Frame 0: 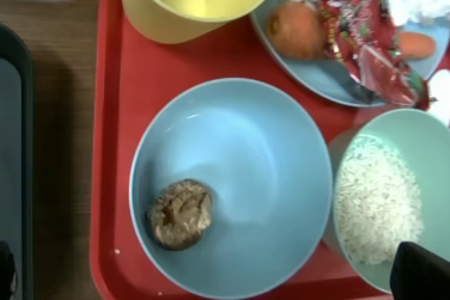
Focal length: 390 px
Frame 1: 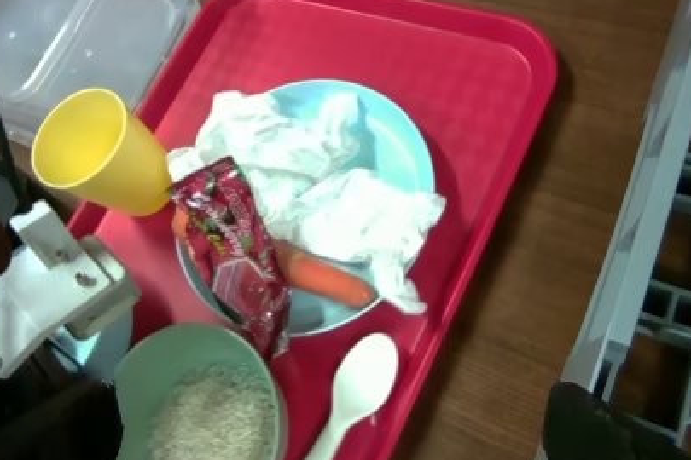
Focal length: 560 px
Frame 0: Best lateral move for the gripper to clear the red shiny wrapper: left.
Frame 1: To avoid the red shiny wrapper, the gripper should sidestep right.
